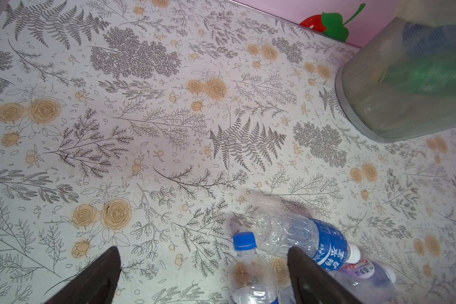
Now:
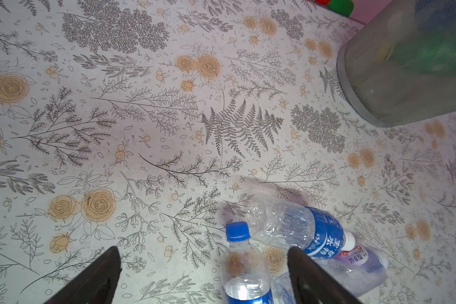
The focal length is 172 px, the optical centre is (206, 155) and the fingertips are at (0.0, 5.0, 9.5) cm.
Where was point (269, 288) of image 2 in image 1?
[276, 297]
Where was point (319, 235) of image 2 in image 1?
[323, 246]
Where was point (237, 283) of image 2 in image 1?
[245, 291]
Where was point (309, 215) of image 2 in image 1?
[312, 226]
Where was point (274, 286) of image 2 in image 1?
[281, 298]
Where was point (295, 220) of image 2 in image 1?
[299, 230]
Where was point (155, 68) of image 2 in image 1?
[168, 91]
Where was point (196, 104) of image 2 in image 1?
[204, 122]
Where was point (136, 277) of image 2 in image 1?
[148, 284]
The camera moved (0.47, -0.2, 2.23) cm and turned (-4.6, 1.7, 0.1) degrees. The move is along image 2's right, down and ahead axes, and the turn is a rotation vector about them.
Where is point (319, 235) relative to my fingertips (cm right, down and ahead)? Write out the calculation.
Match in image 1: (323, 246)
Lens distortion: small
Corrected for the turn = (323, 246) rotated by (4.6, -1.7, -0.1) degrees = (312, 227)
Parallax in y = 227 - 235 = -8 px, too small to triangulate
Depth ≈ 22.0 cm
Right of the camera ≈ 14.5 cm
Down from the camera ≈ 9.6 cm
From the fingertips = (right, down, depth) - fingertips = (14.5, 9.6, 22.0) - (0.0, 5.0, 9.5) = (14.5, 4.6, 12.5) cm
Between the fingers? no
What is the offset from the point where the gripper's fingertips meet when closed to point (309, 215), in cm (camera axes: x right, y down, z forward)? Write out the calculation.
Match in image 1: (312, 226)
Lens distortion: small
Corrected for the turn = (312, 226) rotated by (4.6, -1.7, -0.1) degrees = (302, 209)
Parallax in x = 302 - 309 = -7 px, too small to triangulate
Depth ≈ 22.5 cm
Right of the camera ≈ 13.4 cm
Down from the camera ≈ 7.3 cm
From the fingertips = (right, down, depth) - fingertips = (13.4, 7.3, 22.5) - (0.0, 5.0, 9.5) = (13.4, 2.3, 13.0) cm
Between the fingers? no
